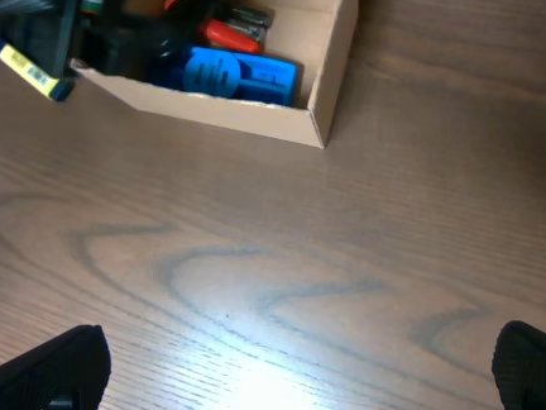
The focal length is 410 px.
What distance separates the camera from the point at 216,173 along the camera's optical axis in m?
0.39

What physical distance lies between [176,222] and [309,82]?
0.18 metres

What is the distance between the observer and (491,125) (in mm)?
345

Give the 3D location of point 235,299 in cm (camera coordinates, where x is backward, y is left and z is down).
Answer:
(-37.2, 3.3, 8.5)

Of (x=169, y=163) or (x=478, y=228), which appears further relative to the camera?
(x=169, y=163)

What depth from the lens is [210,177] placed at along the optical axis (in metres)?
0.39

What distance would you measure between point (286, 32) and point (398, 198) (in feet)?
0.63

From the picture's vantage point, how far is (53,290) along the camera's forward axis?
0.41 m

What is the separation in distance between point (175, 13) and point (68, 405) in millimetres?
358

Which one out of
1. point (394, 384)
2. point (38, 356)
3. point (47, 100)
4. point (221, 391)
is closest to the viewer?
point (38, 356)

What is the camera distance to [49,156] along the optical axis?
0.43 meters

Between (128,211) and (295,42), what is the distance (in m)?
0.23

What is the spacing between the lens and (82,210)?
0.41 m

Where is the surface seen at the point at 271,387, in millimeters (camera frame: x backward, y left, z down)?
(-356, 1, 159)

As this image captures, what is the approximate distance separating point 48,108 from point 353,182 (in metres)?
0.32

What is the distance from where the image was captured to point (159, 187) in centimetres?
39.9

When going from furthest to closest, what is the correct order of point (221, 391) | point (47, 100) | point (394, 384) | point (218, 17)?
1. point (47, 100)
2. point (218, 17)
3. point (221, 391)
4. point (394, 384)

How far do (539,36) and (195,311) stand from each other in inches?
15.50

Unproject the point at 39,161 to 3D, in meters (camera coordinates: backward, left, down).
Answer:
(-0.429, 0.237, -0.044)

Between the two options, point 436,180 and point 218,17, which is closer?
point 436,180

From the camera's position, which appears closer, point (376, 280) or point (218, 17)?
point (376, 280)

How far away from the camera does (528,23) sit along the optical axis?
1.144 feet

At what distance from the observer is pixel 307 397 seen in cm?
34.9
